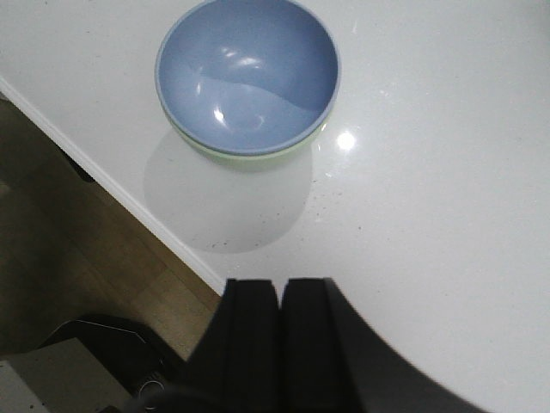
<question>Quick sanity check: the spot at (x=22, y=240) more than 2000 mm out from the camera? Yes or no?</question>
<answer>no</answer>
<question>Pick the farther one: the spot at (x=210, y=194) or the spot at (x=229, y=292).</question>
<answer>the spot at (x=210, y=194)</answer>
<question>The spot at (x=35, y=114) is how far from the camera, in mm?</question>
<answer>377 mm</answer>
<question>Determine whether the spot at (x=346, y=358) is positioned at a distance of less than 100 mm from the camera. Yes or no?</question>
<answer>yes</answer>
